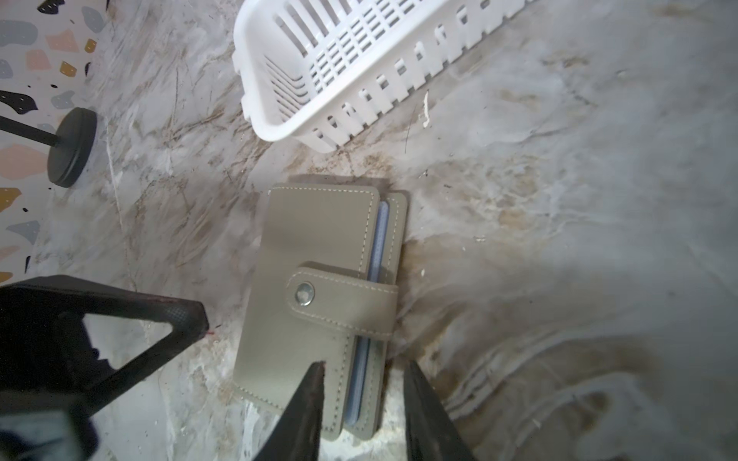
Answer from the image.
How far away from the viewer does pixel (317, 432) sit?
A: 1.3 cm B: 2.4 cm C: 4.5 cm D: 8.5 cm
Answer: D: 8.5 cm
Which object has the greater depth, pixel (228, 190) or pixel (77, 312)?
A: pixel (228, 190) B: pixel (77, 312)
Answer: A: pixel (228, 190)
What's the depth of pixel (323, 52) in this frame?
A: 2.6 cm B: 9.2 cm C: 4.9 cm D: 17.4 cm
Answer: D: 17.4 cm
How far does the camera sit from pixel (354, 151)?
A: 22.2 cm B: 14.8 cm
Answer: B: 14.8 cm
